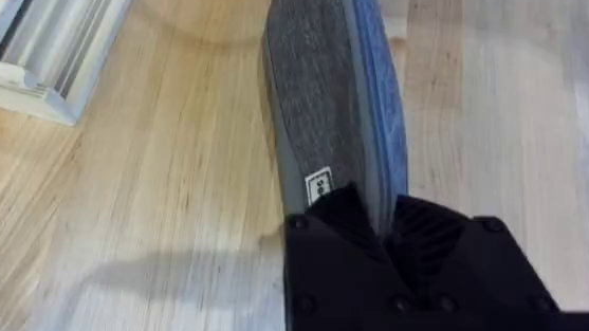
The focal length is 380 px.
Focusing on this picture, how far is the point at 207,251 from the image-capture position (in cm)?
25.5

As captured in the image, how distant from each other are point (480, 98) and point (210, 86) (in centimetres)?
21.1

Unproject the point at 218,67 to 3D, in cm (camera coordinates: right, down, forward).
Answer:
(-5.9, -7.6, 30.1)

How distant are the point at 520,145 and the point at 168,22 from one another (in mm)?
290

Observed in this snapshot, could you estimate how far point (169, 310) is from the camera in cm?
24.1

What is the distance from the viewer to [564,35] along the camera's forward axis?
1.113 ft

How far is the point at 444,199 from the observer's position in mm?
282

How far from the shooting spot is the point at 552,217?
0.937ft

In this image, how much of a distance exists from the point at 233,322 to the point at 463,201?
0.597ft

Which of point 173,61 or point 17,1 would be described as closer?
point 17,1

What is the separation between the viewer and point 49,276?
0.787 ft

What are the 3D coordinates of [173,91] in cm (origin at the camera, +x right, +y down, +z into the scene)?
(-9.2, -5.6, 29.1)

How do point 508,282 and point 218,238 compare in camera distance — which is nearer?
point 508,282

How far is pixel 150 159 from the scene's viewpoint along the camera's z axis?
0.891ft

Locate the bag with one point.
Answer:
(327, 102)

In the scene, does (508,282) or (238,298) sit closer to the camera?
(508,282)

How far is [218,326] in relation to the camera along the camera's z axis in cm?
24.1

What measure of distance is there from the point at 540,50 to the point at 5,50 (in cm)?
39.8
